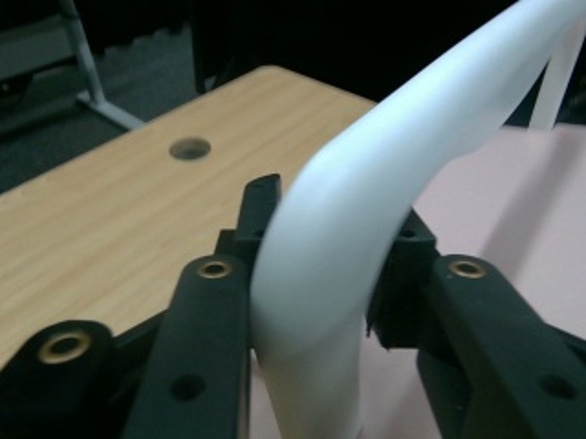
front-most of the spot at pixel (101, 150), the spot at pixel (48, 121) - The spot at pixel (101, 150)
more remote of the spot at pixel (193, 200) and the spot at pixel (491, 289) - The spot at pixel (193, 200)
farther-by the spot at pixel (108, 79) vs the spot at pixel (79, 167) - 151 centimetres
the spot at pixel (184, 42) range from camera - 232 centimetres
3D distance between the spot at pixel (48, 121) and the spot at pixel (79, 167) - 150 centimetres
